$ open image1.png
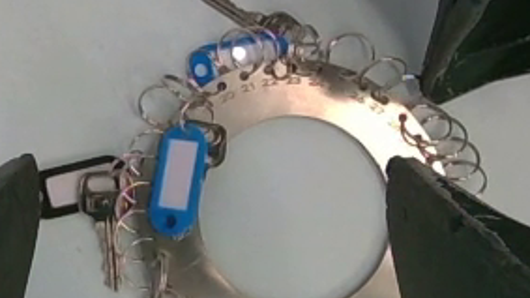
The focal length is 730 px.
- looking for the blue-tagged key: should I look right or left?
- Left.
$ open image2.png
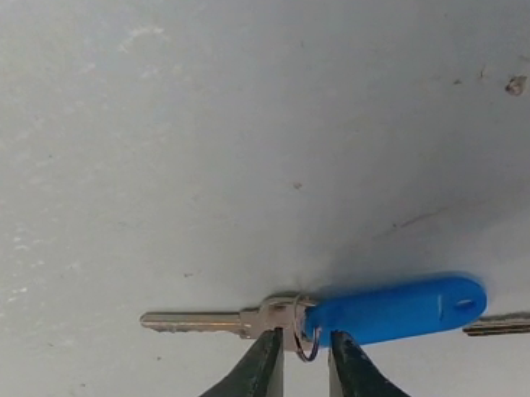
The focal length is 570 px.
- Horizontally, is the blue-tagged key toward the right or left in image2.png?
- Right.
